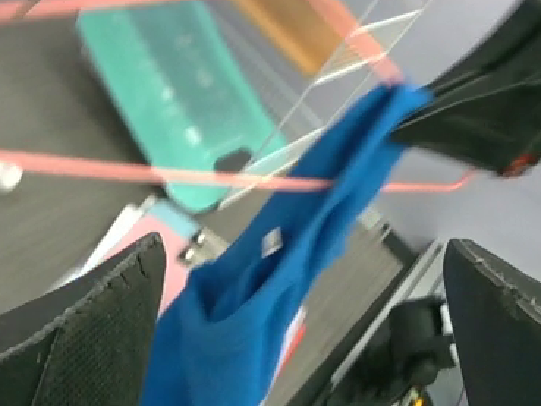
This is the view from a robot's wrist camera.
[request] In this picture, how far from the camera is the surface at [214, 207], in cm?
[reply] 78.9 cm
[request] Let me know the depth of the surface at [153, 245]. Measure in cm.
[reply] 13.8 cm
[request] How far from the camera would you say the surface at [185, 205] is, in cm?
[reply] 74.8 cm
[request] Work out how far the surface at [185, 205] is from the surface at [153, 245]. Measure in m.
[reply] 0.615 m
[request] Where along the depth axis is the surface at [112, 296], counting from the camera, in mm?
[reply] 109 mm
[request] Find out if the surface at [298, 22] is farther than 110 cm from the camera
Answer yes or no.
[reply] no
